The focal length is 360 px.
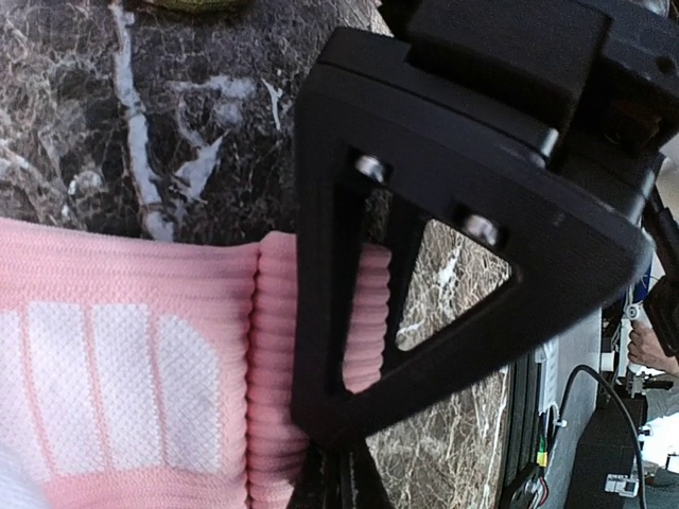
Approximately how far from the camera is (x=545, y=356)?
0.876 ft

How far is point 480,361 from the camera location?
5.7 cm

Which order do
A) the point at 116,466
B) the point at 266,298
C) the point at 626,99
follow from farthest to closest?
the point at 266,298 → the point at 116,466 → the point at 626,99

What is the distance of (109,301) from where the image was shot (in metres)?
0.066

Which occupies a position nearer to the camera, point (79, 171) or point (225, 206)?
point (79, 171)

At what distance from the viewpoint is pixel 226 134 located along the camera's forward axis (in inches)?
3.84

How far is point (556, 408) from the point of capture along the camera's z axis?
29.5 cm

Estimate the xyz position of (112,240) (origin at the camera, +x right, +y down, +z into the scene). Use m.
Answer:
(-0.047, -0.003, 0.070)

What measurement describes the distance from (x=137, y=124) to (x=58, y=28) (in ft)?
0.124

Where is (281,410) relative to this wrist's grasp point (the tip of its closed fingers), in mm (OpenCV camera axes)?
(-15, -15, -7)

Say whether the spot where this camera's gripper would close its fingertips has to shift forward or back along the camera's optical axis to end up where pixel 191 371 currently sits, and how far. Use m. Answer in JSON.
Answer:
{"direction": "back", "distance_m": 0.017}

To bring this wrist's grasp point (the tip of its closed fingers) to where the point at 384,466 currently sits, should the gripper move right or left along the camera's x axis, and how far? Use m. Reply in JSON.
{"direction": "right", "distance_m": 0.020}

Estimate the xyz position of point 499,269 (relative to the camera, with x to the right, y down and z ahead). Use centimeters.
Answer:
(10.5, 0.9, 21.1)

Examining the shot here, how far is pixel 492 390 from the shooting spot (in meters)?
0.199

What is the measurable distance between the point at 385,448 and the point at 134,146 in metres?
0.137

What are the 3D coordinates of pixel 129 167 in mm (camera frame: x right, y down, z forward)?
(-50, -22, 79)

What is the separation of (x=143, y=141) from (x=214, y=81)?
0.097 feet

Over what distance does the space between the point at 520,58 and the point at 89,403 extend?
9.8cm

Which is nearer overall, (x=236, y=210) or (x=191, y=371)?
(x=191, y=371)

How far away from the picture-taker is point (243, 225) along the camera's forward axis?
3.92 inches

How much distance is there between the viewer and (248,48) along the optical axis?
103 millimetres

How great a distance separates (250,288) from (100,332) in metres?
0.038

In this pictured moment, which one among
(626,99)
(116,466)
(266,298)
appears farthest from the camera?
(266,298)

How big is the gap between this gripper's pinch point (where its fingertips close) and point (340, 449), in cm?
1.4

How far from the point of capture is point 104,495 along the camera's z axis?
58mm

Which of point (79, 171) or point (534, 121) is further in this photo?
point (79, 171)

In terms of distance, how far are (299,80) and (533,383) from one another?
0.276 meters
